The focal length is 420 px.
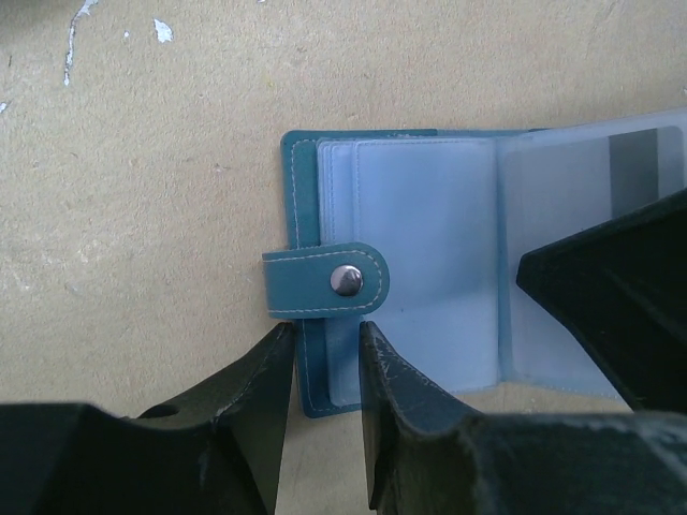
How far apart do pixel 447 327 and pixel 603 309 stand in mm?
56

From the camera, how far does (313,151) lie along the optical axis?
14.2 centimetres

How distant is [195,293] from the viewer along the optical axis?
143 mm

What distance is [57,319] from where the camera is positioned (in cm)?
13.3

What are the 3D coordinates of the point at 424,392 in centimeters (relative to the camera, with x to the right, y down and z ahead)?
(1.5, 2.6, 8.3)

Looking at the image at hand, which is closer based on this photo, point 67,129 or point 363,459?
point 67,129

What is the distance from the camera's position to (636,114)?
184 millimetres

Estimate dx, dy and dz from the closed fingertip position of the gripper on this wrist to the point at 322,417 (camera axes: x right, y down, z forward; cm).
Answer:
(-0.2, 3.5, 1.0)

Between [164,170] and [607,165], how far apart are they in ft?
0.494

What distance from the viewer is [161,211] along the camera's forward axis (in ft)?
0.453

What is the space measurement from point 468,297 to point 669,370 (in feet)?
0.222

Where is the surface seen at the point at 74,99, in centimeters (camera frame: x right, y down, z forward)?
(-8.6, -5.1, 12.9)

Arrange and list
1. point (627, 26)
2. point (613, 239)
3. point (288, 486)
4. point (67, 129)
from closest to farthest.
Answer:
point (613, 239), point (67, 129), point (288, 486), point (627, 26)

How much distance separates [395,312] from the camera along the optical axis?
0.500 ft

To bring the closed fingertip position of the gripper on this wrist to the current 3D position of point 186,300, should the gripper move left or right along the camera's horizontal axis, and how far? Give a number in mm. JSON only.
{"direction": "left", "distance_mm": 47}

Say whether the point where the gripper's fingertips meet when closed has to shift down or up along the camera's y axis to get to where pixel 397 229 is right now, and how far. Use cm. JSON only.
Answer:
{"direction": "up", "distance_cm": 3.6}

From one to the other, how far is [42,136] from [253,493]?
122mm

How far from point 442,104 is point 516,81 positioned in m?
0.035

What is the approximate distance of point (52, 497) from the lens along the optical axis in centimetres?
3.0

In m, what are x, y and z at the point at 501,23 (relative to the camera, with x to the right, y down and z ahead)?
(0.061, -0.095, 0.164)

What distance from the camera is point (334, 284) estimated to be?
0.122 metres

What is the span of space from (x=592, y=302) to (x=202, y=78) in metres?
0.140

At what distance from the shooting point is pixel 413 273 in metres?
0.152

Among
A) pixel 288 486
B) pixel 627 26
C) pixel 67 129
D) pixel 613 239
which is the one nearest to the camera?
pixel 613 239

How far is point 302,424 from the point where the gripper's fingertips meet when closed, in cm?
3.9

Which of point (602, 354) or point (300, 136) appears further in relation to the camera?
point (300, 136)

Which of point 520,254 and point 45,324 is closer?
point 45,324
